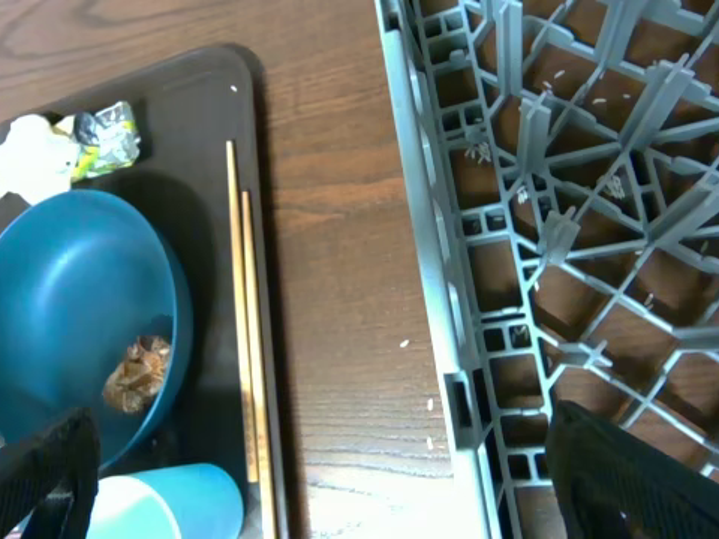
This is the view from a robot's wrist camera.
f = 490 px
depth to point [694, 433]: 244 mm.
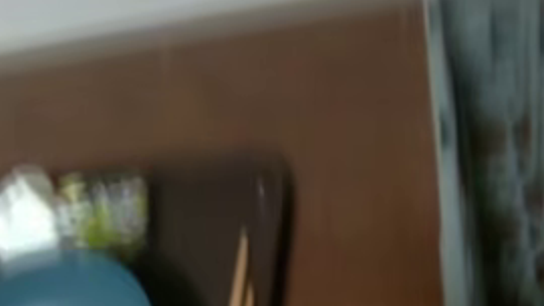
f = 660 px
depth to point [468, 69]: 470 mm.
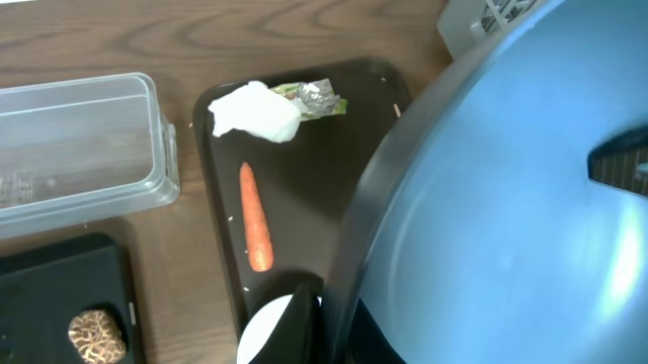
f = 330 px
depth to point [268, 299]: 381 mm.
